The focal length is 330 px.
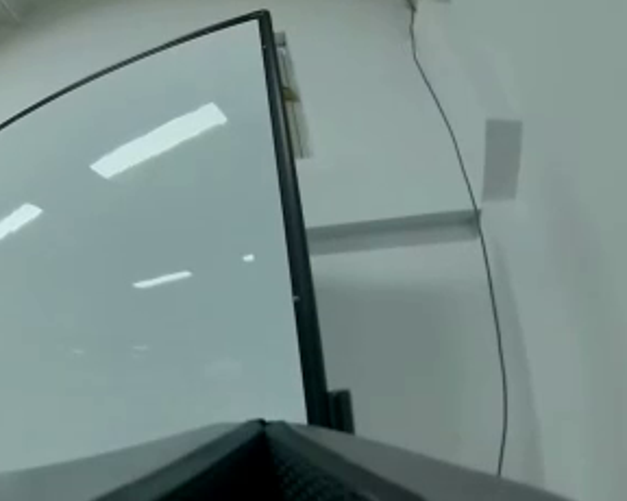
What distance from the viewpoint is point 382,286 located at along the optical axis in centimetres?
76.8

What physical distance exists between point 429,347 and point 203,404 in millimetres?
570

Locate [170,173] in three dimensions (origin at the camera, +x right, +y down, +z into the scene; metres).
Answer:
(-0.183, -0.102, 0.393)

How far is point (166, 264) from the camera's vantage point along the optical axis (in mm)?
351

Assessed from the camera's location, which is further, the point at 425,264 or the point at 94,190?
the point at 425,264

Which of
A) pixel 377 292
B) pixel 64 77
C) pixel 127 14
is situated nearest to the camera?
pixel 377 292

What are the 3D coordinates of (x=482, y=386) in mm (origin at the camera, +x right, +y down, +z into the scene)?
(390, 305, 688)

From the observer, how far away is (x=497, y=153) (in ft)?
2.458

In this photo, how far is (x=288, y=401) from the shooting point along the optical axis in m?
0.291

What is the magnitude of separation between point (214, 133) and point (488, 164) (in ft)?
2.178

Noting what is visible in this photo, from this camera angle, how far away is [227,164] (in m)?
0.385

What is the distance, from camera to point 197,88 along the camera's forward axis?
43.9 cm

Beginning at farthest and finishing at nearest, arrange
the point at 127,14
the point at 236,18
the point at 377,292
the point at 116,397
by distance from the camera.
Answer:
the point at 127,14 > the point at 377,292 > the point at 236,18 > the point at 116,397

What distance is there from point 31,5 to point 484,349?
2.541 meters

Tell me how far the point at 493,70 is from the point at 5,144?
1171 mm

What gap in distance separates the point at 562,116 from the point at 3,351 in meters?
1.095

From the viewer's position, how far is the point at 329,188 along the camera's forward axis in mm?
808

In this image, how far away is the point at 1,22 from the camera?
3.835 feet

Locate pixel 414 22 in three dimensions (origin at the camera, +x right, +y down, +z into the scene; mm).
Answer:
(352, -749, 962)

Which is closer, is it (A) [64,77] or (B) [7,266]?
(B) [7,266]

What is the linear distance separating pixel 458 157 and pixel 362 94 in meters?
0.330

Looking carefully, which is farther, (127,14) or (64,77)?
(127,14)

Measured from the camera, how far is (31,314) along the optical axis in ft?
1.156
